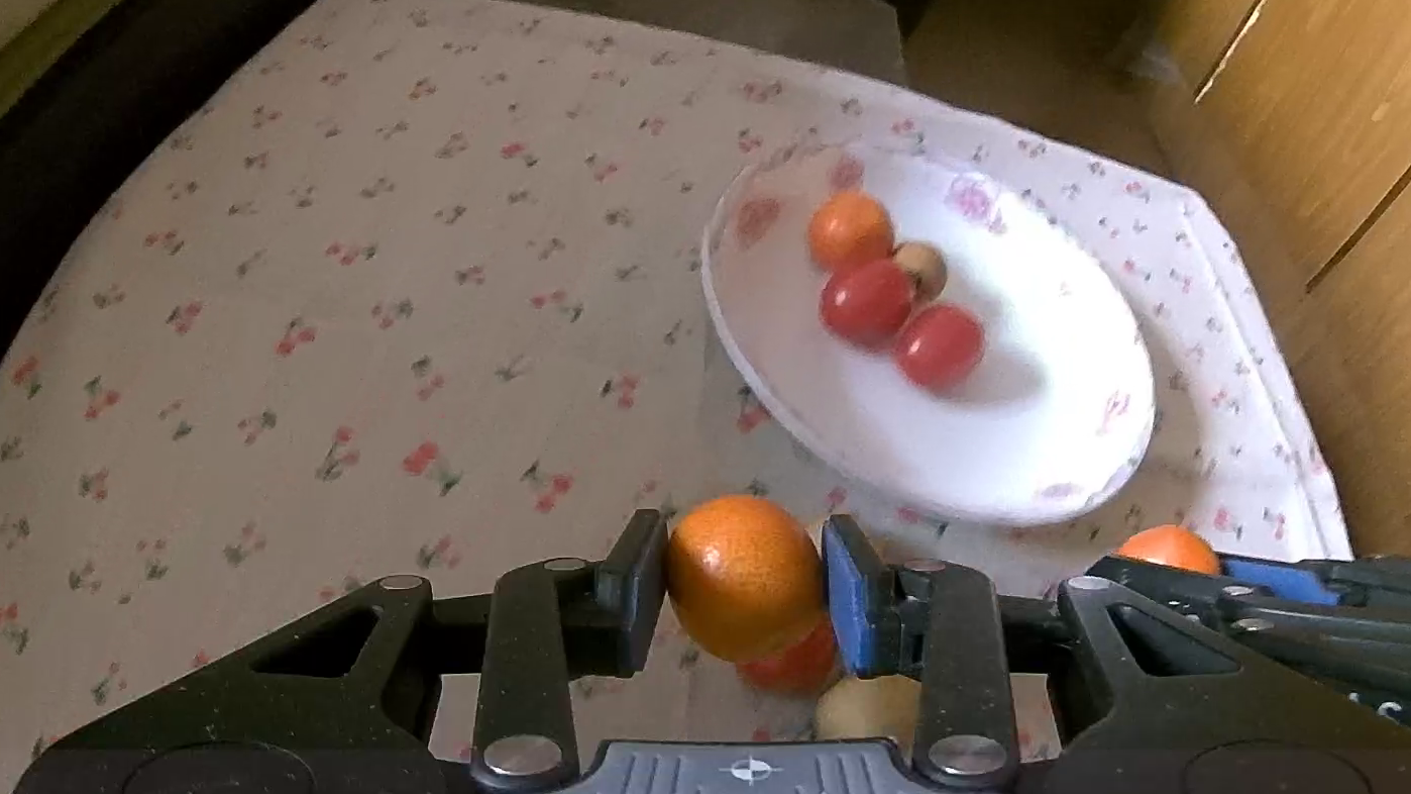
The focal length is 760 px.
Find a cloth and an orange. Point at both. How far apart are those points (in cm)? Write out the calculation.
Cloth: at (390, 315), depth ≈ 24.1 cm
Orange: at (743, 566), depth ≈ 13.9 cm
Gap in the image plane ≈ 13.5 cm
Depth gap = 24.1 - 13.9 = 10.2 cm
Distance = sqrt(gap in the image plane^2 + depth gap^2) = sqrt(13.5^2 + 10.2^2) = 16.9 cm
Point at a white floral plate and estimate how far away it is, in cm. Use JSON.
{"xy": [1046, 429], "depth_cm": 28.0}
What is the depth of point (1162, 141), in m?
1.099
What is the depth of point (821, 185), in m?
0.314
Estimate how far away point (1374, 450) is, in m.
0.612
